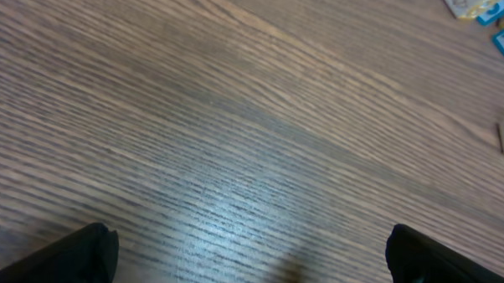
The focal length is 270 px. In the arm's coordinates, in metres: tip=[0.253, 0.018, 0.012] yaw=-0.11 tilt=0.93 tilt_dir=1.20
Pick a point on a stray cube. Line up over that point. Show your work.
Stray cube: pixel (468, 3)
Spot straight below the gripper: (222, 243)
Gap right in the image ≈ 0.234 m
Gap up in the image ≈ 0.225 m
Image right, in the arm's axes = (cos(yaw), sin(yaw)) = (cos(-0.11), sin(-0.11)) = (0.994, -0.110)
Image up, in the arm's axes = (-sin(yaw), cos(yaw)) = (0.110, 0.994)
Move = gap right * image right + gap up * image up = 0.234 * (0.994, -0.110) + 0.225 * (0.110, 0.994) = (0.257, 0.198) m
Goal = tip + move = (0.253, 0.018) + (0.257, 0.198) = (0.510, 0.216) m
Length of the move = sqrt(0.257^2 + 0.198^2) = 0.324 m
Lined up already (within 0.02 m)? 0.324 >= 0.02, so no
